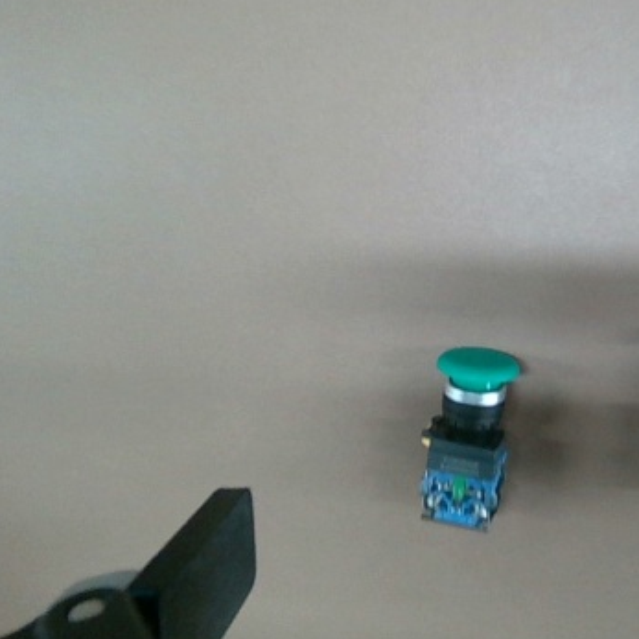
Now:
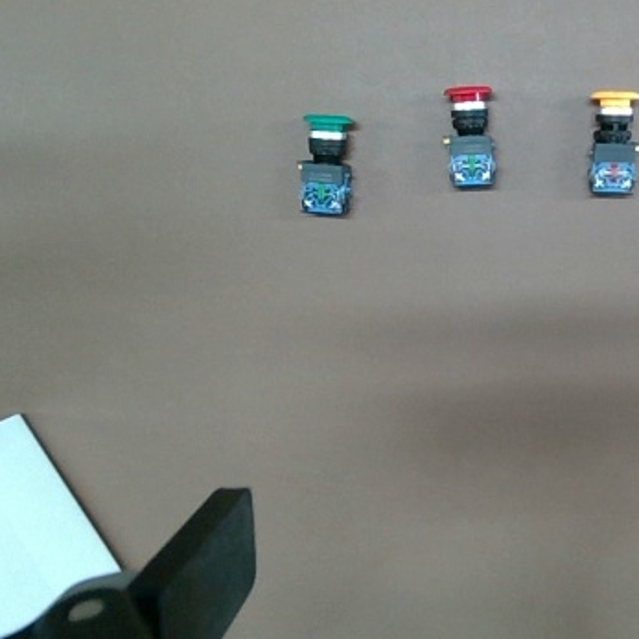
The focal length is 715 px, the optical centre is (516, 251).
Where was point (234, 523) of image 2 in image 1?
on the gripper
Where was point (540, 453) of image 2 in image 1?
out of view
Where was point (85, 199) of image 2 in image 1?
[88, 435]
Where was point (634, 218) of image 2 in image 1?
out of view
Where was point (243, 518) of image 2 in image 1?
on the gripper
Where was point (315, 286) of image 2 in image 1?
[429, 615]
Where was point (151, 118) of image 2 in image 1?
[196, 323]
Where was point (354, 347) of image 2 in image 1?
out of view
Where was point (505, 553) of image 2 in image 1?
out of view
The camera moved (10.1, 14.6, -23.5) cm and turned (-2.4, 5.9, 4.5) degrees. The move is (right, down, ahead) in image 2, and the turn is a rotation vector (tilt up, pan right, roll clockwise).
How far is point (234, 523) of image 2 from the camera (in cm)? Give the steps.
Match in image 1: it moves with the camera, so can't triangulate
Estimated depth ≈ 14.0 cm
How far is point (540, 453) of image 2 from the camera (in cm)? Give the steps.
Match in image 1: out of view, so can't triangulate
Estimated depth ≈ 61.4 cm
